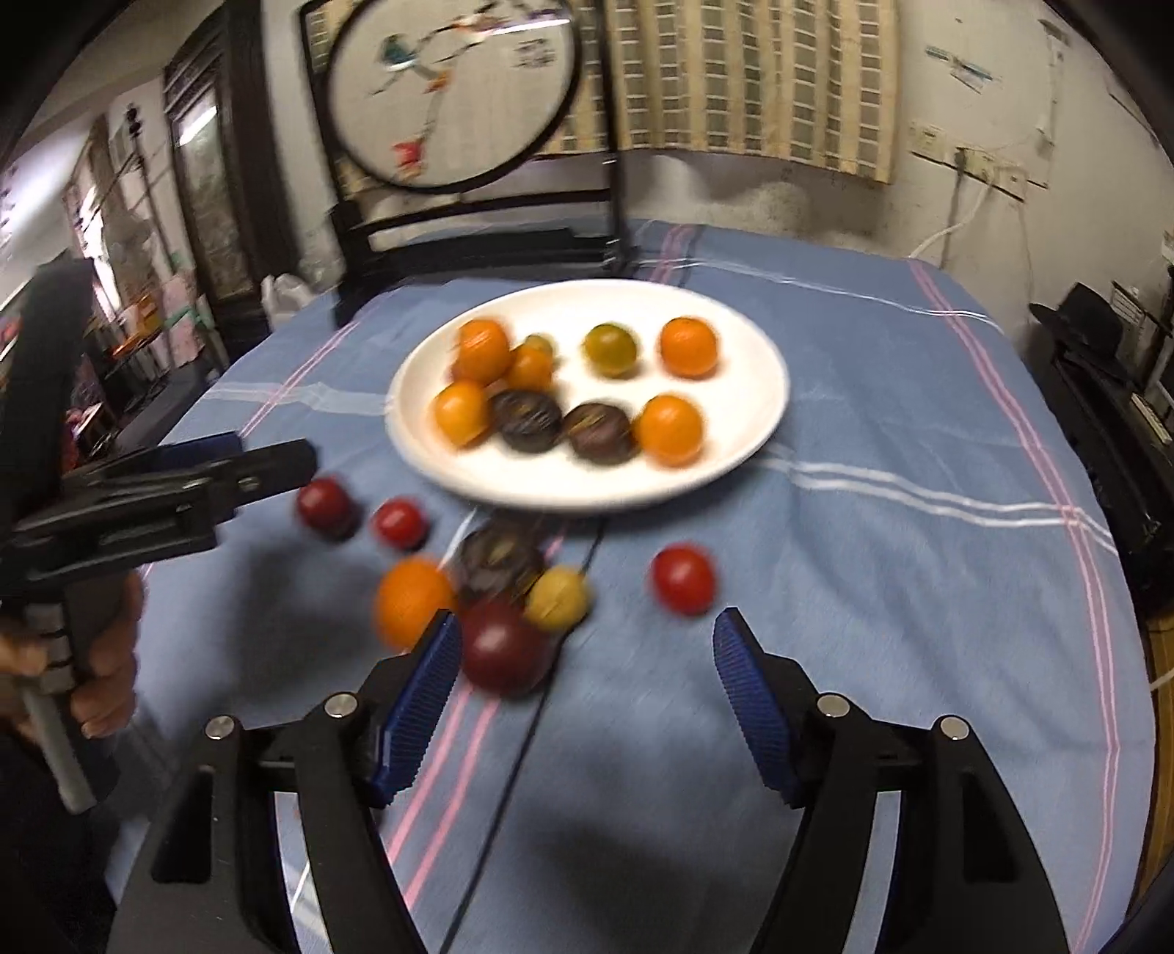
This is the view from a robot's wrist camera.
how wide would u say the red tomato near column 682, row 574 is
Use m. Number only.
0.027

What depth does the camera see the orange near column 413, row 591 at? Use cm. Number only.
16.9

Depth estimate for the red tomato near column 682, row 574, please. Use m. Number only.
0.183

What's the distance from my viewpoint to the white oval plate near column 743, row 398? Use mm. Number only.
276

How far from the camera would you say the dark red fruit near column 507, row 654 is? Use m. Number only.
0.156

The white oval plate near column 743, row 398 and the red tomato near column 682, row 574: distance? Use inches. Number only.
5.8

